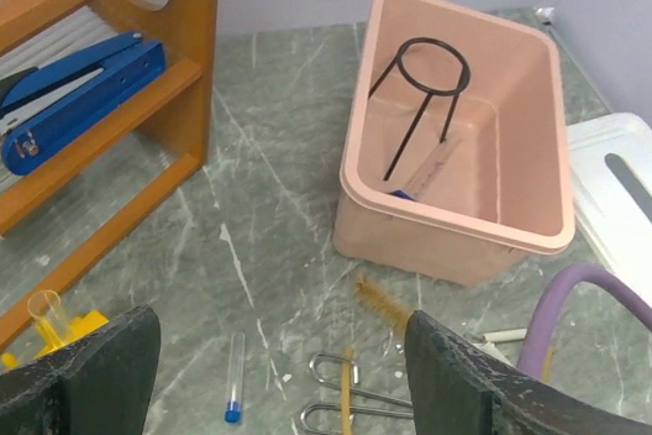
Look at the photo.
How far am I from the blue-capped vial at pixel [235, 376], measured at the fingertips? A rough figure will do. 362 millimeters.
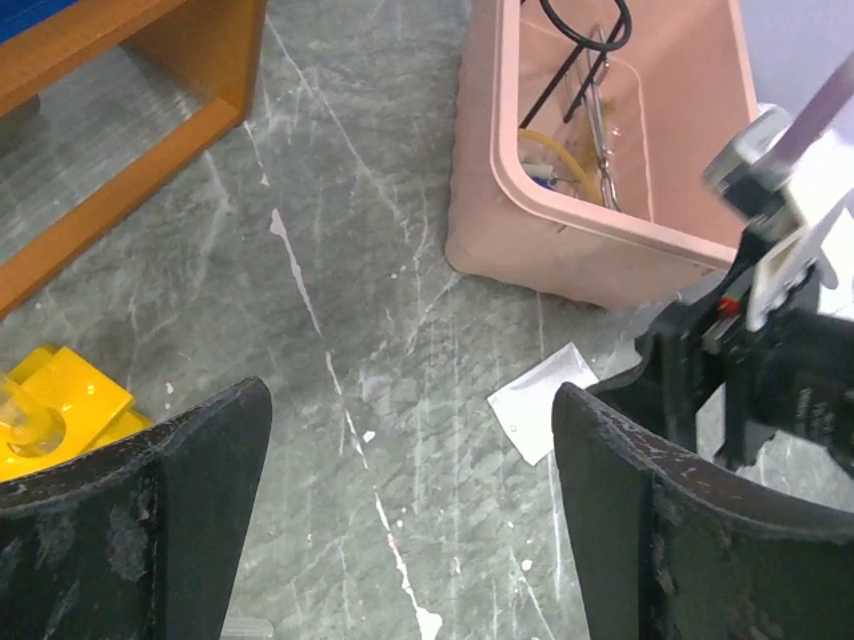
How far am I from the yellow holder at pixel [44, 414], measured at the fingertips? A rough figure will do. 179 millimeters.
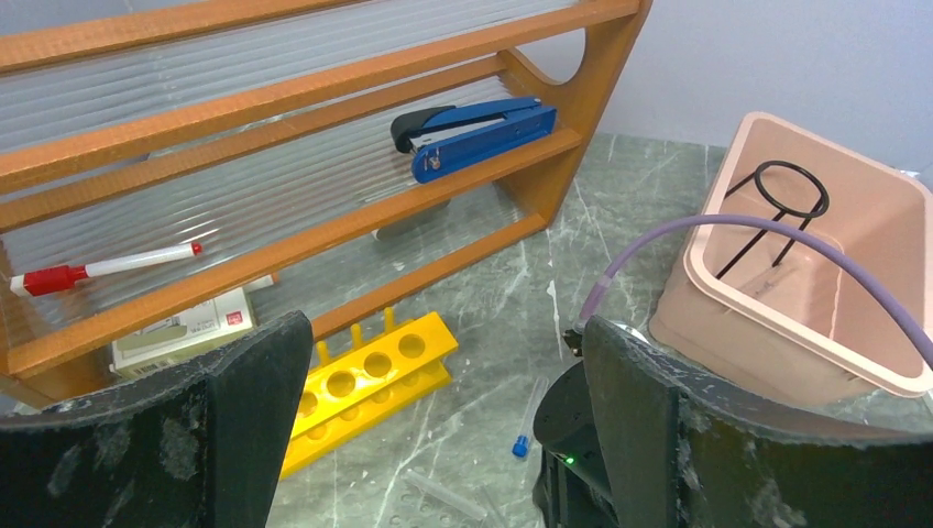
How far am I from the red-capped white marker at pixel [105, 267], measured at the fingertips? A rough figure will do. 300 millimeters.
